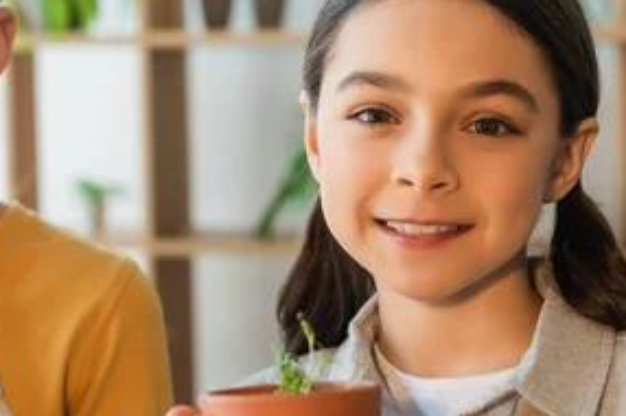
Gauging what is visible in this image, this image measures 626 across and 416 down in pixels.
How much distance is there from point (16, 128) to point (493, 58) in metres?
3.17

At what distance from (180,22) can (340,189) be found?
314cm

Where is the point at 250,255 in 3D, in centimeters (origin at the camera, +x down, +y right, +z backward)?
(13, -17, -469)

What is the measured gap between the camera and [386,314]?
5.32 ft

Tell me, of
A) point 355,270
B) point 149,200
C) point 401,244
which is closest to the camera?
point 401,244

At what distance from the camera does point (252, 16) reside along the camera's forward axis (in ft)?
15.2

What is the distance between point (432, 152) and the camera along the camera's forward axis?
1423 millimetres

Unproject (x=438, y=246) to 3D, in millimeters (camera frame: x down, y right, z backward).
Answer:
(32, 104, -1455)

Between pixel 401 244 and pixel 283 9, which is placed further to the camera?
pixel 283 9

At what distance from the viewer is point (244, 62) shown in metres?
4.87

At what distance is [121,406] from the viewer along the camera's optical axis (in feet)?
5.61

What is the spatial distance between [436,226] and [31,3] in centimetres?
319

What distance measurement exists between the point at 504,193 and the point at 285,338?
38cm

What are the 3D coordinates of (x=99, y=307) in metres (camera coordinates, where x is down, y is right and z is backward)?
(0.10, -0.21, -1.73)

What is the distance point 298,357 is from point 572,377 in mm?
301

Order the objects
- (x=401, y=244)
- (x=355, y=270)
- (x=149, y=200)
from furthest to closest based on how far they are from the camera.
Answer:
1. (x=149, y=200)
2. (x=355, y=270)
3. (x=401, y=244)

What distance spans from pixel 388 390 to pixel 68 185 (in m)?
3.45

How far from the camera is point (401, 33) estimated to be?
148cm

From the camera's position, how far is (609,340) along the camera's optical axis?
158cm

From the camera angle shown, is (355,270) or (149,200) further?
(149,200)

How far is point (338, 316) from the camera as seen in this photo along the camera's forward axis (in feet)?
5.64

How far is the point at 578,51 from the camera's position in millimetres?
1543
